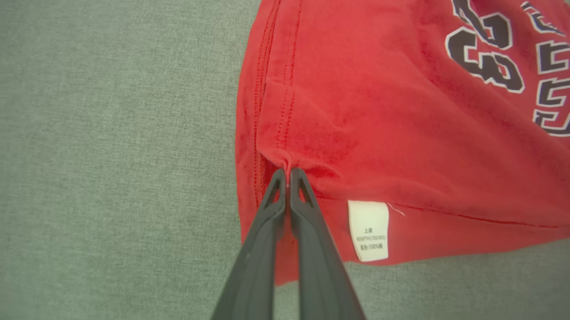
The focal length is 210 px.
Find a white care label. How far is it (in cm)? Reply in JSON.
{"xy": [368, 216], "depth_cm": 13.4}
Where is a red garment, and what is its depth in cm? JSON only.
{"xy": [406, 116], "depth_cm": 14.9}
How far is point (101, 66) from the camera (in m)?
0.145
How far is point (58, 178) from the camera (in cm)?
12.7
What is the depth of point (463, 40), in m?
0.173
